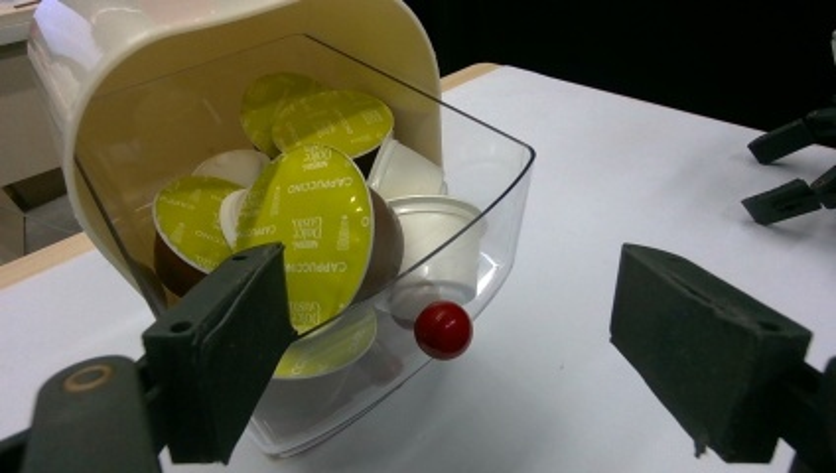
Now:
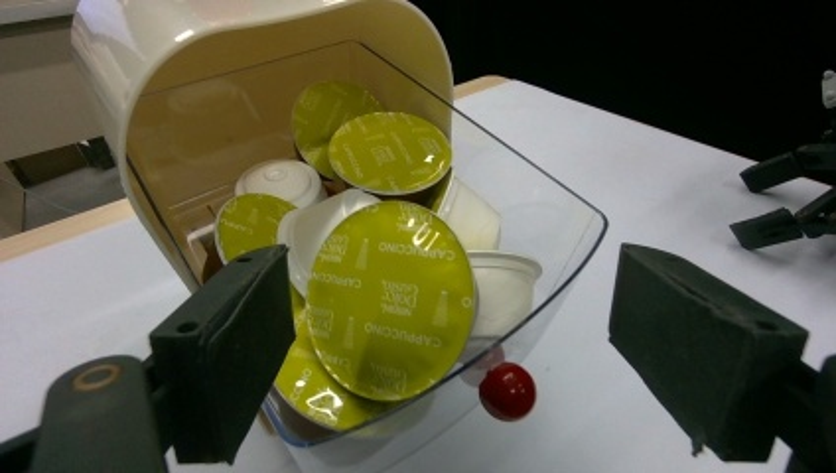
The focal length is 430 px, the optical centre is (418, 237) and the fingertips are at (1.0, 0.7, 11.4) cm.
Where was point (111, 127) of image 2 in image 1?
[59, 140]
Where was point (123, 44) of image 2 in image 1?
[82, 62]
